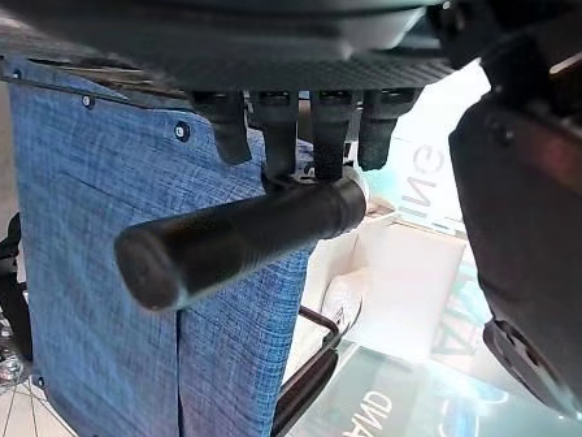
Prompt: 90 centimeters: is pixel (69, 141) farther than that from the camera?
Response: no

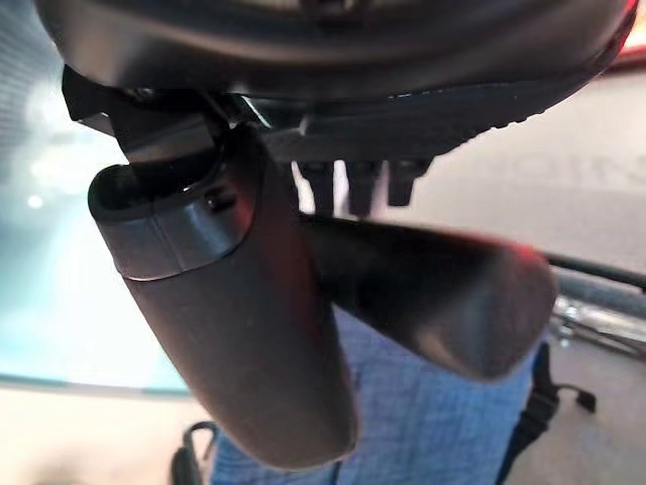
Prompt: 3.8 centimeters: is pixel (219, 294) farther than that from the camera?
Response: yes

